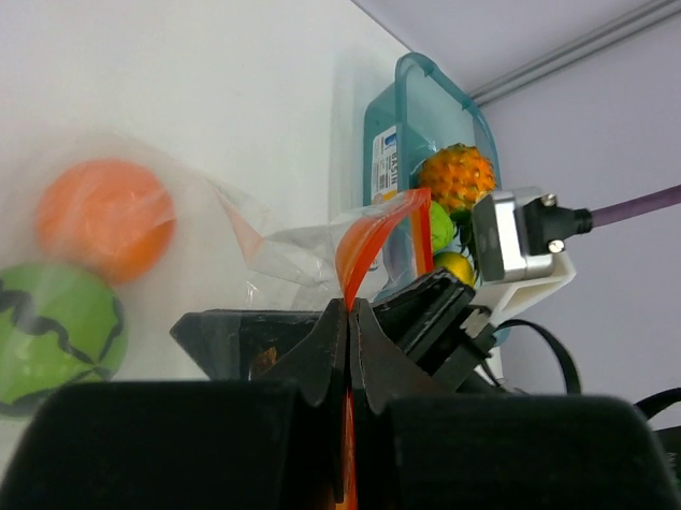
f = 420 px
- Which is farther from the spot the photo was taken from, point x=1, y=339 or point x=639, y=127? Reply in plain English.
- Comparing point x=639, y=127 and point x=1, y=339, the more distant object is point x=639, y=127.
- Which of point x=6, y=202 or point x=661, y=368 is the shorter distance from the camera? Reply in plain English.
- Comparing point x=6, y=202 with point x=661, y=368, the nearer to the camera is point x=6, y=202.
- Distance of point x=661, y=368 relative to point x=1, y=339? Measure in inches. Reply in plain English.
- The distance of point x=1, y=339 from point x=661, y=368 is about 29.2 inches.
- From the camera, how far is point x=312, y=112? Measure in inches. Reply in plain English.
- Point x=312, y=112 sits 19.2 inches from the camera.
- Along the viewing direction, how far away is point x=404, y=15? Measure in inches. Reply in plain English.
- In camera coordinates, point x=404, y=15 has a depth of 26.0 inches.
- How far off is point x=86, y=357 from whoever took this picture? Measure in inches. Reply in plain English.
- Point x=86, y=357 has a depth from the camera of 11.1 inches.
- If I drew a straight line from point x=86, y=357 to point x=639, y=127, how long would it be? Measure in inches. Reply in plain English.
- Between point x=86, y=357 and point x=639, y=127, the distance is 30.9 inches.
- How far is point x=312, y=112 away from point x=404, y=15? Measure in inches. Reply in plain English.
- Point x=312, y=112 and point x=404, y=15 sit about 12.0 inches from each other.
